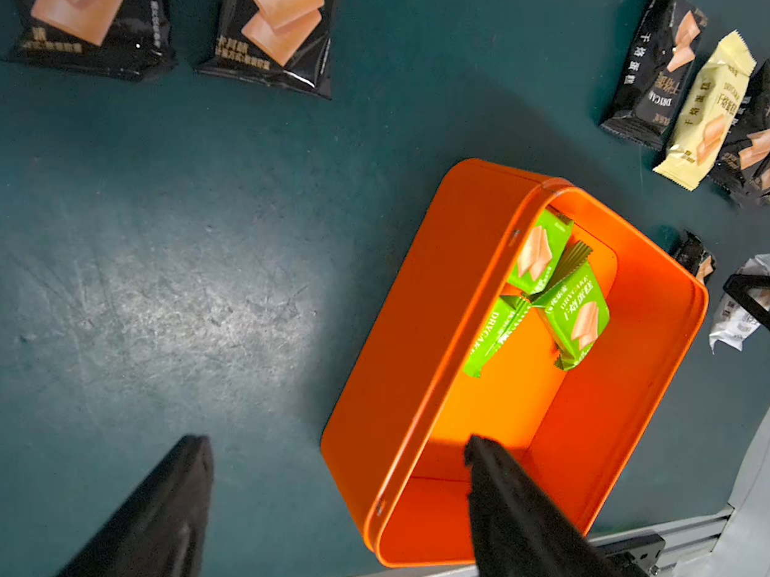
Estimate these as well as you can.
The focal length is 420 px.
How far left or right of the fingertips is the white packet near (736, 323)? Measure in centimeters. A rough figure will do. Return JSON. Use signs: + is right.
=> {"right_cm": 32}
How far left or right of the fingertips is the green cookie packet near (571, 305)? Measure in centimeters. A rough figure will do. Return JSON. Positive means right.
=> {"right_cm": 14}
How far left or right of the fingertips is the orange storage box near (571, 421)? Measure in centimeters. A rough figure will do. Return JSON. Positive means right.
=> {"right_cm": 16}
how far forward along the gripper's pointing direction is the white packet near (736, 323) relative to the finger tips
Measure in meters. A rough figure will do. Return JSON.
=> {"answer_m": 0.21}
